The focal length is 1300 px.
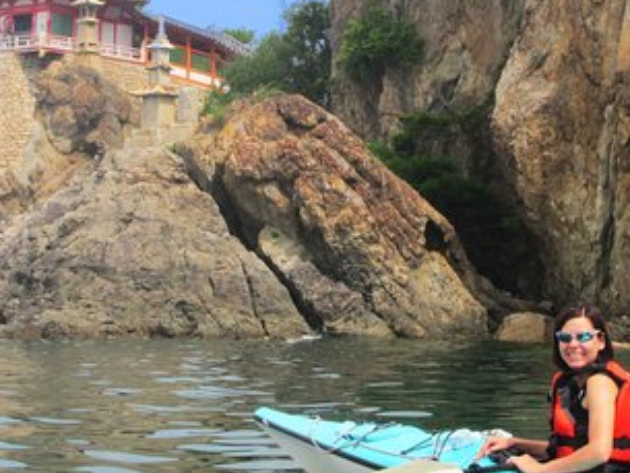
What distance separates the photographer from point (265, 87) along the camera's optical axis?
1877 inches

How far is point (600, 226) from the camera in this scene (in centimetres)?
3172

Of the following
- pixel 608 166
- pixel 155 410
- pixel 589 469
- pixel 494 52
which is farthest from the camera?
pixel 494 52

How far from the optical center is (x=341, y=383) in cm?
1807

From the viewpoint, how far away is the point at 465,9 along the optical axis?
40381 mm

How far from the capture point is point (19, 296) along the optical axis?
34.0 metres

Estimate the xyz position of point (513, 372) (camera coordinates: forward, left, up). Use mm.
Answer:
(19761, -3023, -2080)

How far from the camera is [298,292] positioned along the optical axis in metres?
33.3

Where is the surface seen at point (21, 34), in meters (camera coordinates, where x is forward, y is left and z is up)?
(56.14, 12.45, 8.64)

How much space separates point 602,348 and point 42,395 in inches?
385

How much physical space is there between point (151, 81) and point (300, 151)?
67.8ft

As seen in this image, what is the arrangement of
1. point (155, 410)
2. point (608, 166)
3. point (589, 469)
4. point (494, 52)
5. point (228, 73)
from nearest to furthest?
point (589, 469) < point (155, 410) < point (608, 166) < point (494, 52) < point (228, 73)

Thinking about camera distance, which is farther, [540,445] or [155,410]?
[155,410]

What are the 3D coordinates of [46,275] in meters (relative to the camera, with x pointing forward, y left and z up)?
(33.53, 6.74, -0.97)

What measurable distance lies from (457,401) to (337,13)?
32.7 meters

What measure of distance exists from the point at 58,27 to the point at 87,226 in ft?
77.3

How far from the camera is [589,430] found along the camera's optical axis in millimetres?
7671

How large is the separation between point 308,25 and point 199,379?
33897mm

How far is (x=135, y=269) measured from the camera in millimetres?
33021

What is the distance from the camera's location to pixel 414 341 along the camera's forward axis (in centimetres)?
2954

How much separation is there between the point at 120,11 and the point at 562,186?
96.5 feet

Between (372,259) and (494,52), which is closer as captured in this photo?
(372,259)

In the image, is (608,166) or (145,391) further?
(608,166)
